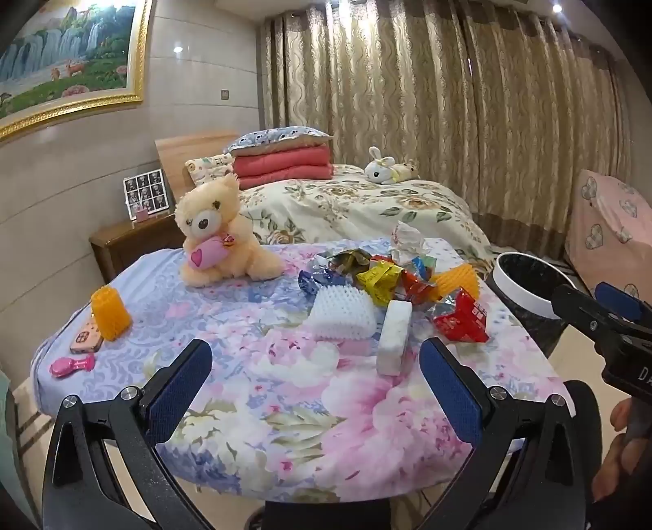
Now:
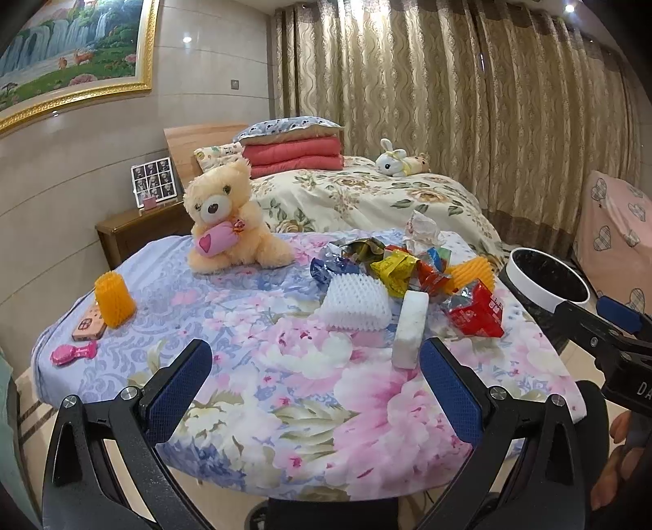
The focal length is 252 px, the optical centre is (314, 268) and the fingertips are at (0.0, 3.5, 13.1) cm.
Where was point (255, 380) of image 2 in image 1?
[247, 389]
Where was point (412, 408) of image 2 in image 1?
[397, 413]
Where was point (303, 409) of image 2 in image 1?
[292, 416]
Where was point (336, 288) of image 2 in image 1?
[323, 300]
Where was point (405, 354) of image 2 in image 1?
[389, 362]
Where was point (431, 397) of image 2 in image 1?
[418, 401]
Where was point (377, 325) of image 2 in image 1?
[363, 334]
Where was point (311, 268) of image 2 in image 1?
[299, 280]
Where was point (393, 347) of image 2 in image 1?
[377, 355]
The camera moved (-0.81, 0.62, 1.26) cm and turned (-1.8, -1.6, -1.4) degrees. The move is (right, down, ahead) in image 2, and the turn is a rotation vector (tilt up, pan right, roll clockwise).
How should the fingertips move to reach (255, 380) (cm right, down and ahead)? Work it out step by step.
In image 1: (247, 389)
Lens distortion: too large to triangulate
Estimated depth ≈ 23.9 cm
Right of the camera ≈ -6.1 cm
Down from the camera ≈ 11.7 cm
Offset = (right, down, depth) - fingertips = (-6.1, 11.7, 23.9) - (0.0, 3.5, 13.1) = (-6.1, 8.2, 10.8) cm
Between the fingers? no
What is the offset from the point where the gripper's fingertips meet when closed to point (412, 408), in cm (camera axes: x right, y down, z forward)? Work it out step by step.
In image 1: (397, 413)
Lens distortion: too large to triangulate
Estimated depth ≈ 19.5 cm
Right of the camera ≈ 9.1 cm
Down from the camera ≈ 13.0 cm
Offset = (right, down, depth) - fingertips = (9.1, 13.0, 19.5) - (0.0, 3.5, 13.1) = (9.1, 9.5, 6.4) cm
Between the fingers? no
